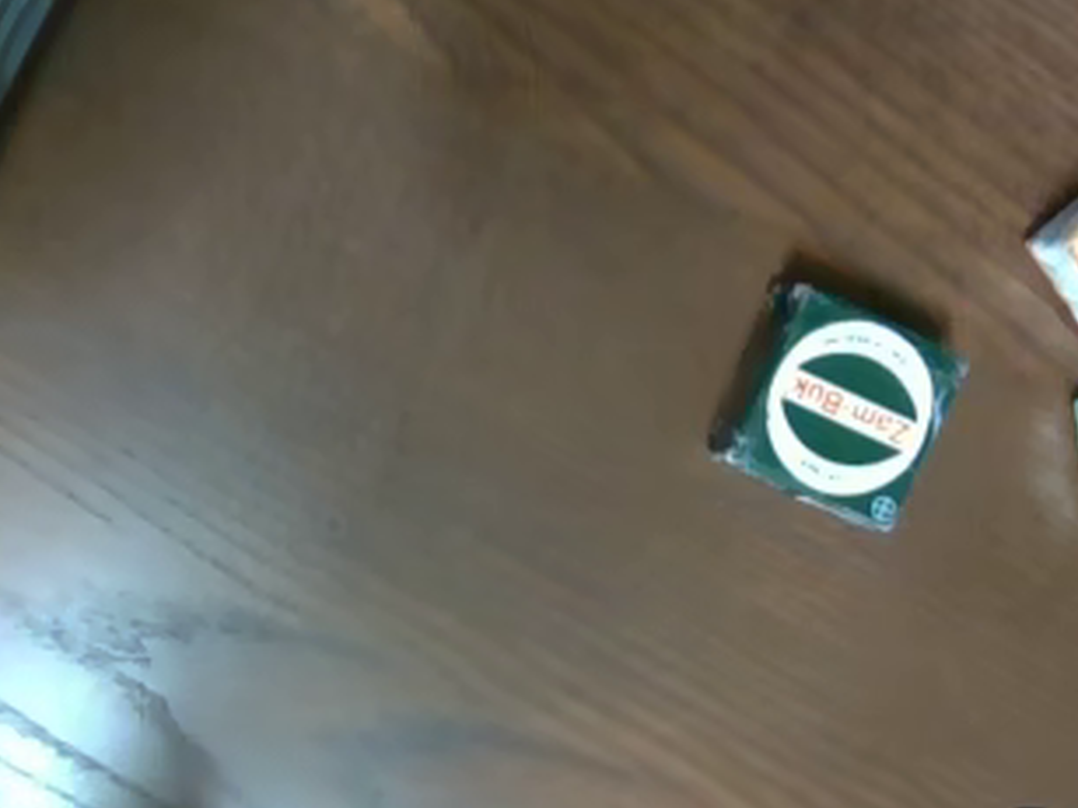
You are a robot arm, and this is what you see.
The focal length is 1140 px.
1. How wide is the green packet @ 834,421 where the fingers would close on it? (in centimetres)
roughly 6.3 cm
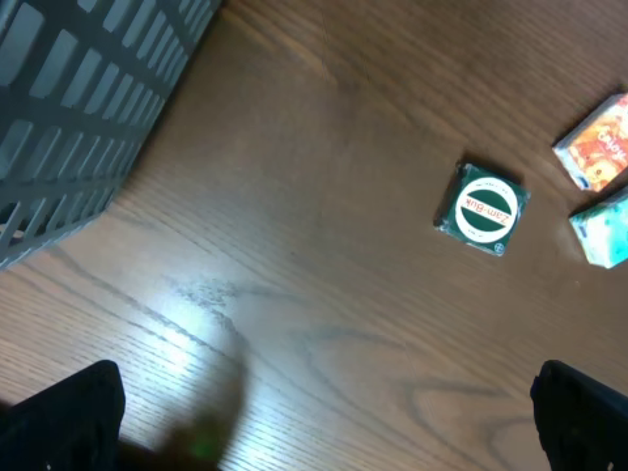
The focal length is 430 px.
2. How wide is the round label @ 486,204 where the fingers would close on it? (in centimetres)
roughly 5.4 cm
